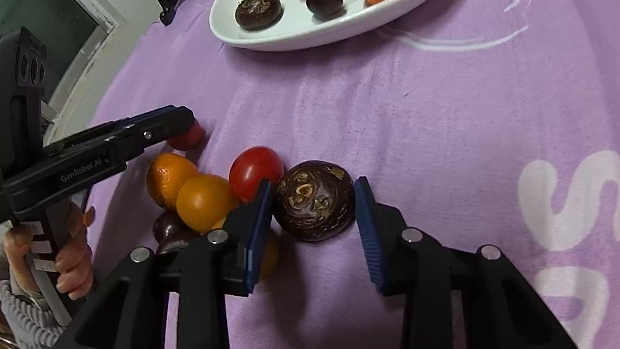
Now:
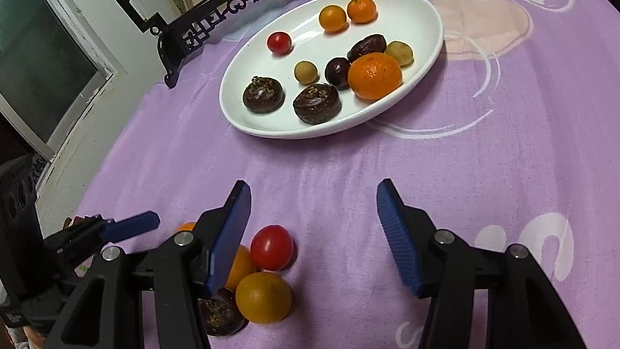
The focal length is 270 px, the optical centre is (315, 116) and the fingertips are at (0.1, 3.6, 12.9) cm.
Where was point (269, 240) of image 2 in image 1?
[252, 167]
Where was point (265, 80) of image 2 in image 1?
out of view
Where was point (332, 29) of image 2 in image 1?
out of view
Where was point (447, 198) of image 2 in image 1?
[481, 121]
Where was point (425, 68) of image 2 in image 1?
out of view
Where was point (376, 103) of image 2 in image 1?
[390, 0]
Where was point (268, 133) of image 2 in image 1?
[259, 41]
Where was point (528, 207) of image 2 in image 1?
[581, 140]
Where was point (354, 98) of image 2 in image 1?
[363, 3]
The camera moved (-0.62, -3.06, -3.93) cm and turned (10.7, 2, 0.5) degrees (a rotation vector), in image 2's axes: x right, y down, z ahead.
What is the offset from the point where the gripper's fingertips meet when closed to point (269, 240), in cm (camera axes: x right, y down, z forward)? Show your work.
Match in image 1: (252, 167)
Lens distortion: small
Without the rotation = (252, 167) rotated by (-10.7, -2, -0.5) degrees = (239, 223)
Disparity in x = 239 - 269 = -30 px
Pixels from centre = 239 - 315 = -76 px
Depth = (focal length * move right - pixels from centre * move ahead) / disparity = (270 * (-0.62) - (-76) * (-3.93)) / (-30) = (-167.4 - 298.68) / (-30) = -466.08 / (-30) = 15.5 cm
Right of the camera ~ -2.9 cm
Down from the camera ~ 7.8 cm
Offset = (right, down, depth) - fingertips = (-2.9, 7.8, 15.5) - (0.1, 3.6, 12.9) = (-3.0, 4.2, 2.6) cm
Would closing now pinch that exact spot? no
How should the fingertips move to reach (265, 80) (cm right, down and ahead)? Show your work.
Match in image 1: out of view, so can't triangulate
Depth ~ 27.9 cm
Right of the camera ~ -5.3 cm
Down from the camera ~ -3.9 cm
Offset = (right, down, depth) - fingertips = (-5.3, -3.9, 27.9) - (0.1, 3.6, 12.9) = (-5.4, -7.5, 15.0) cm
Would closing now pinch that exact spot? no
